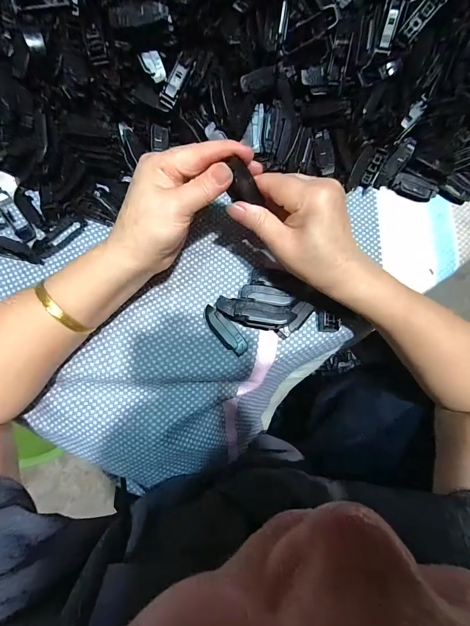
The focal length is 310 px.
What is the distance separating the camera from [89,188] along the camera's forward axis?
0.308 metres

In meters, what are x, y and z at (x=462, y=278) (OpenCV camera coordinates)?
(0.941, -0.143, 1.269)

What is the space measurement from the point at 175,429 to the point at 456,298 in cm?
139.1

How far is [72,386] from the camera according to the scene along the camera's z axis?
0.973 ft

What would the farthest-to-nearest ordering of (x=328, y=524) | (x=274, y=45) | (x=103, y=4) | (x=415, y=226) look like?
1. (x=415, y=226)
2. (x=274, y=45)
3. (x=103, y=4)
4. (x=328, y=524)

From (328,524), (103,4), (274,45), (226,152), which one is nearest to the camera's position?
(328,524)

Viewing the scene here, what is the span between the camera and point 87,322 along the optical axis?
244 millimetres

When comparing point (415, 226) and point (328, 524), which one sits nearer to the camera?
point (328, 524)

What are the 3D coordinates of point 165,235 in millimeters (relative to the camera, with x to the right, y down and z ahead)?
(-49, -55, 216)

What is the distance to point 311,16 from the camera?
28.8 cm

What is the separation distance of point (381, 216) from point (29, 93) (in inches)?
14.97

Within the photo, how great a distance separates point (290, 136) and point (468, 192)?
0.207 metres

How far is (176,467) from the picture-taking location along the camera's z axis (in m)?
0.340

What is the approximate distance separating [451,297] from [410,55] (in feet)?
4.195

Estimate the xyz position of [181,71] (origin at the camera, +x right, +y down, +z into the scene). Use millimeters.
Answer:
(-49, -220, 278)

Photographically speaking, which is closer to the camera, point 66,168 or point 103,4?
point 103,4

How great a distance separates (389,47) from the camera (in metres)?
0.305

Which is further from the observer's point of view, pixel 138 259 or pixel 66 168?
pixel 66 168

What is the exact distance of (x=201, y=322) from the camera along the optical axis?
0.299 m

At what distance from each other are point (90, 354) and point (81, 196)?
157mm

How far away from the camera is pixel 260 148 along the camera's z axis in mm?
321

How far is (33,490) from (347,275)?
115.7cm

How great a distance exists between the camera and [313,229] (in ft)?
0.709
